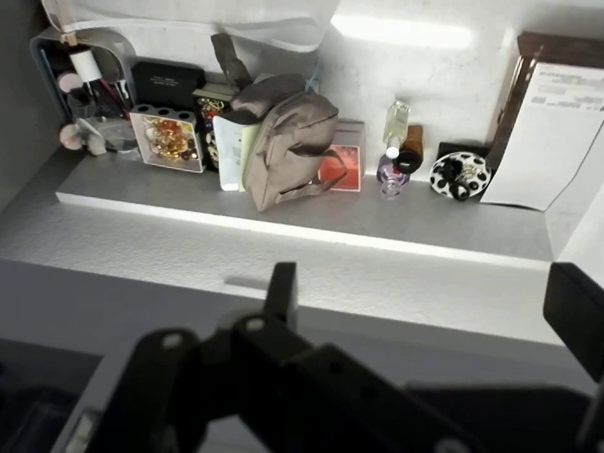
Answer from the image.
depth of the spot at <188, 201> 792 mm from the camera.
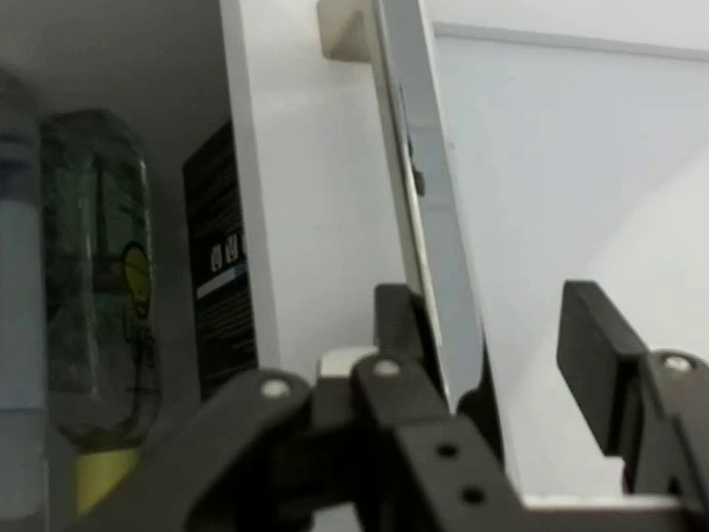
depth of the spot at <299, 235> 181 mm from the camera.
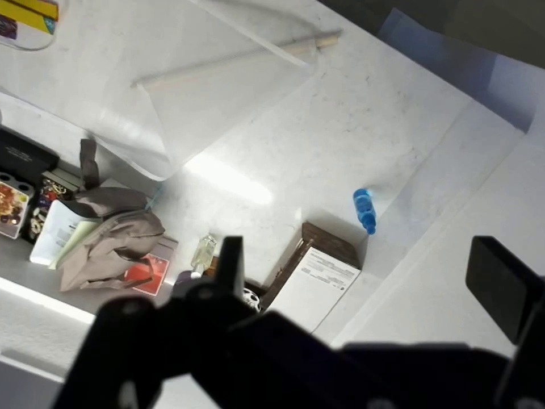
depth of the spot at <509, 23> 1546 mm from the camera.
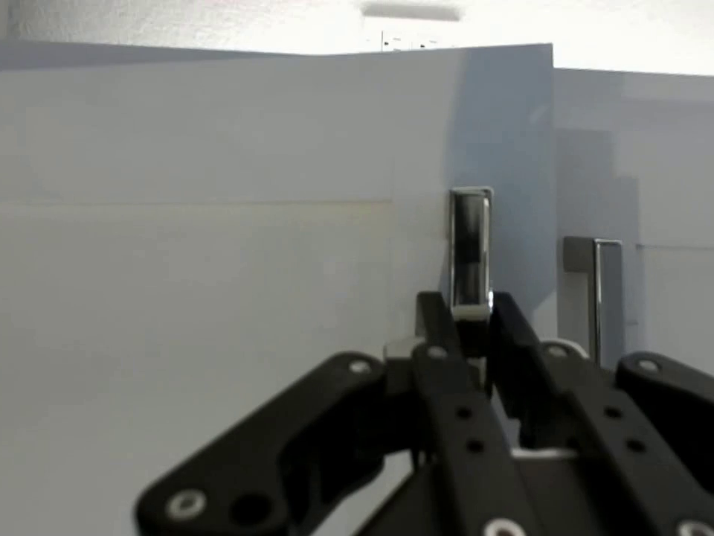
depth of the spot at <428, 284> 210 mm from the camera.
